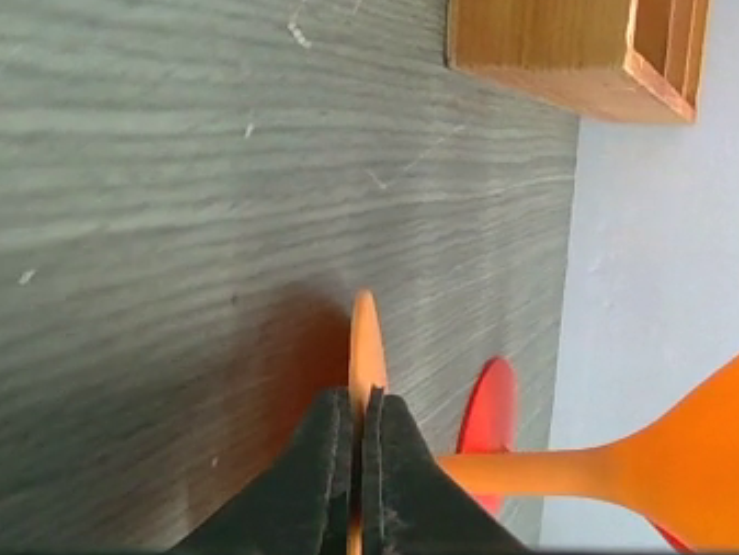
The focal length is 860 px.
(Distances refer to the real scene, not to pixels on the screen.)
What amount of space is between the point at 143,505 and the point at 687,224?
0.393 meters

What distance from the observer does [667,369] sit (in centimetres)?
47.3

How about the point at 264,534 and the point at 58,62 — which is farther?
the point at 58,62

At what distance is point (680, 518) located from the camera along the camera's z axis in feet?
0.550

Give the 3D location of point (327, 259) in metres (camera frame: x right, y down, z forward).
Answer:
(-0.009, -0.004, 0.180)

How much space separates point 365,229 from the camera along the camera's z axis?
197mm

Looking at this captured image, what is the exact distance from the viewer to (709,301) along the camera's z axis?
461 mm

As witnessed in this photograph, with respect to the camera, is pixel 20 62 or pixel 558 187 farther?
pixel 558 187

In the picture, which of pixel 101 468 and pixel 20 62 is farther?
pixel 101 468

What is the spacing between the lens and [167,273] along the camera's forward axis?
0.430 ft

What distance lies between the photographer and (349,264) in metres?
0.191

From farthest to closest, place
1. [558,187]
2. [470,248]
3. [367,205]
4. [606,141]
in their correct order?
1. [606,141]
2. [558,187]
3. [470,248]
4. [367,205]

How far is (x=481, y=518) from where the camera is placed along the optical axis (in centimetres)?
9.0

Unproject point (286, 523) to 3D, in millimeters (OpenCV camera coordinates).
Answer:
(-8, 25, 87)

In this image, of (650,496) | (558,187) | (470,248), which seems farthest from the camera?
(558,187)

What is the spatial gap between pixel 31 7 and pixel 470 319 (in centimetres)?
19.8

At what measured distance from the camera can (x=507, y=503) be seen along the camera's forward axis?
37.3 cm

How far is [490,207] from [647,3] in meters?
0.083

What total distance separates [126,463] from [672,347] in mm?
400

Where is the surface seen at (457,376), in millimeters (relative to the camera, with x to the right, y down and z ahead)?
(28, 32, 275)

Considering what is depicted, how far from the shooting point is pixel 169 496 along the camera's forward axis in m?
0.137

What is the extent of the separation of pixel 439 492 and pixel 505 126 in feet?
0.703

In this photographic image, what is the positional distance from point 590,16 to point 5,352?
165mm
